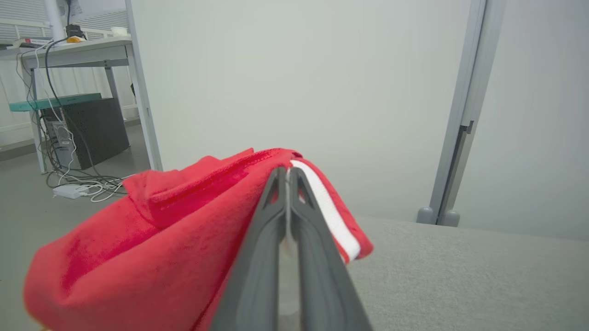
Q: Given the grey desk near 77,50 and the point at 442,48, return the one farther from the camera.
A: the grey desk near 77,50
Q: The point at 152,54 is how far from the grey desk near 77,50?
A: 433 millimeters
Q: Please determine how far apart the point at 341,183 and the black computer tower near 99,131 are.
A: 1837 millimeters
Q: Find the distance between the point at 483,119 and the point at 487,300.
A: 483 millimeters
